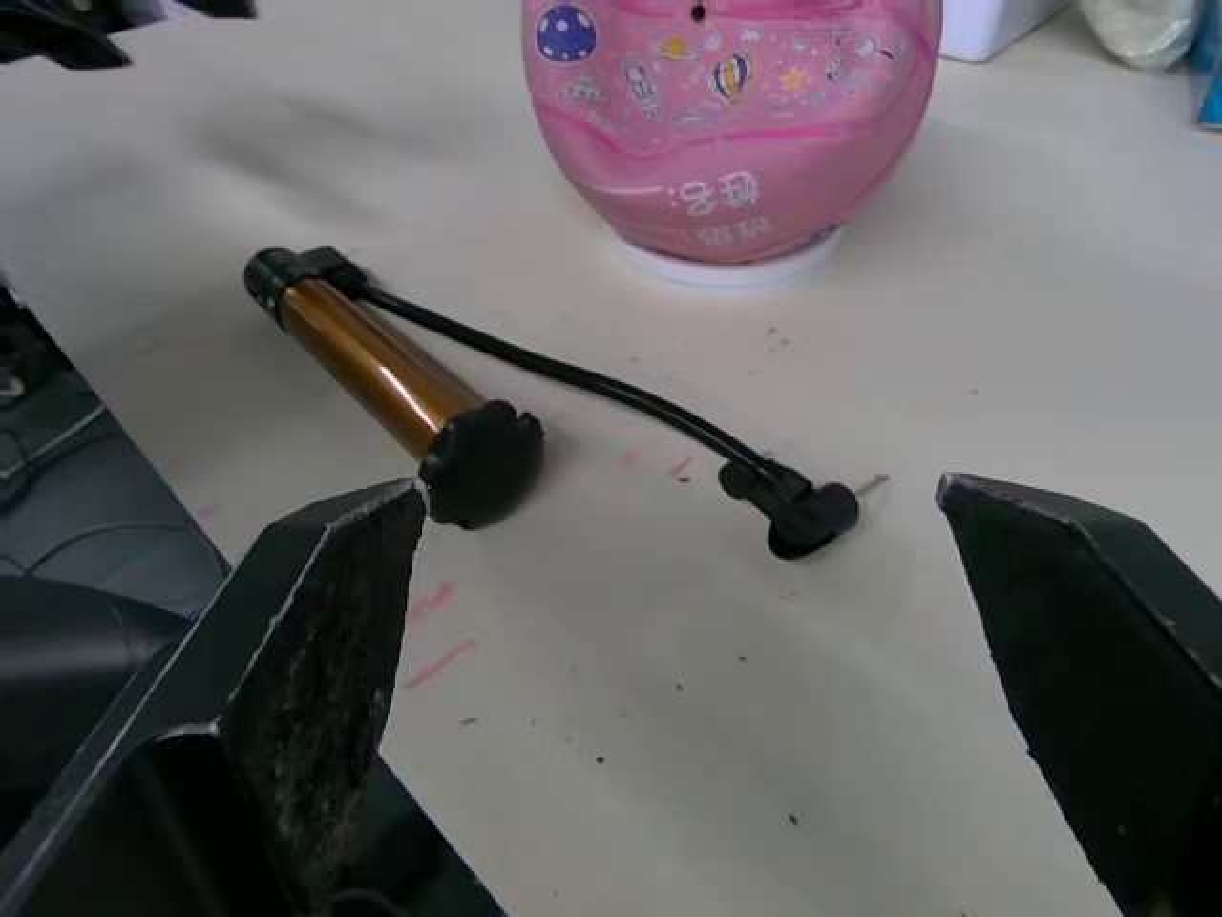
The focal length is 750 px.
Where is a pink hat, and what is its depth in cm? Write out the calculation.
Pixel: (728, 128)
Opposite edges: (543, 131), (915, 131)
Size in pixels = 915 - 543 = 372 px
Actual size ≈ 14.7 cm
Distance from the camera = focal length · actual size / size in pixels = 750 · 14.7 / 372 = 29.6 cm
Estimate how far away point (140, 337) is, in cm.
35.2
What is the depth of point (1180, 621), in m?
0.06
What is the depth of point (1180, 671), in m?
0.06
